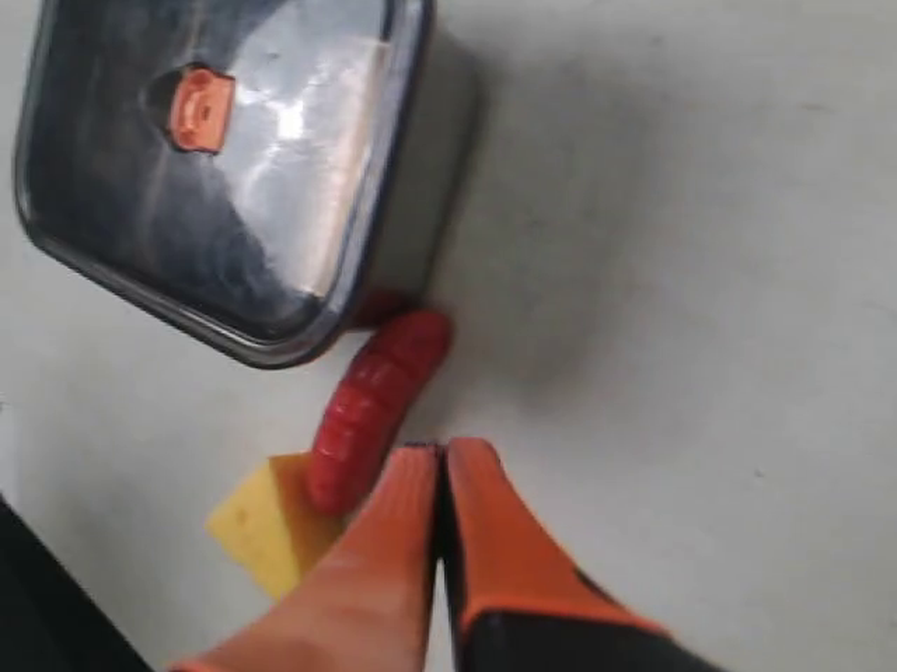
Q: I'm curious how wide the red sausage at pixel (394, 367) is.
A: 29 millimeters
